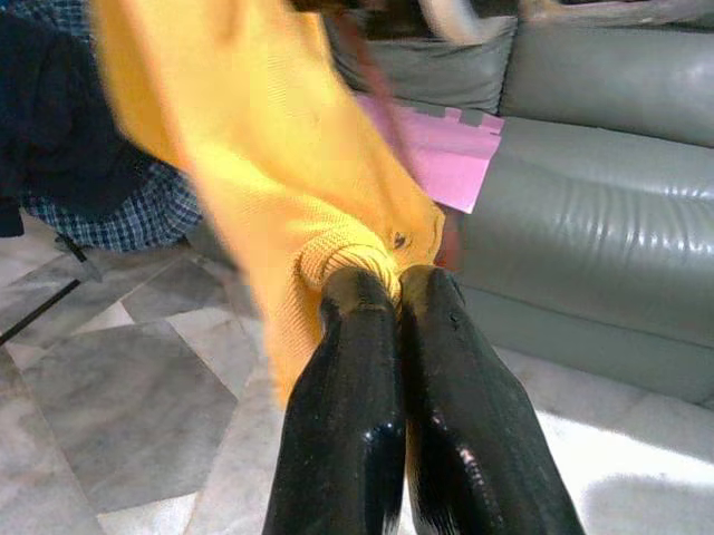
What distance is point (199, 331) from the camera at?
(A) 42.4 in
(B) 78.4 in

(A) 42.4 in

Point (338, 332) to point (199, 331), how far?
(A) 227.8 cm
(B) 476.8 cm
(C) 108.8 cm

(C) 108.8 cm

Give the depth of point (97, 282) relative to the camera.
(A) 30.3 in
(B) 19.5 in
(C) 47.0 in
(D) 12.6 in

(C) 47.0 in

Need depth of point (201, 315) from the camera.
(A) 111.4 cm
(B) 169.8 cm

(A) 111.4 cm

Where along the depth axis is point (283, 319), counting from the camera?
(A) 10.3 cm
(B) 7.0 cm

(A) 10.3 cm

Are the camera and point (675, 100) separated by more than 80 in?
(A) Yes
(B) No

(B) No

